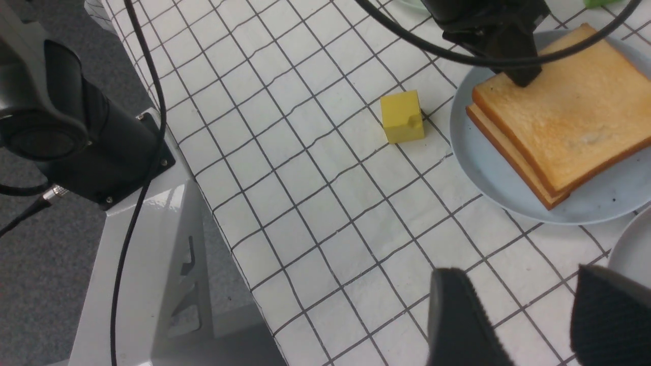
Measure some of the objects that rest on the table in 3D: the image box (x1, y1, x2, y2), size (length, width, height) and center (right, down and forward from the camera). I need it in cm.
- yellow cube: [380, 90, 425, 144], [3.8, 3.5, 3.4], [7.4, -6.1, 44.3] cm

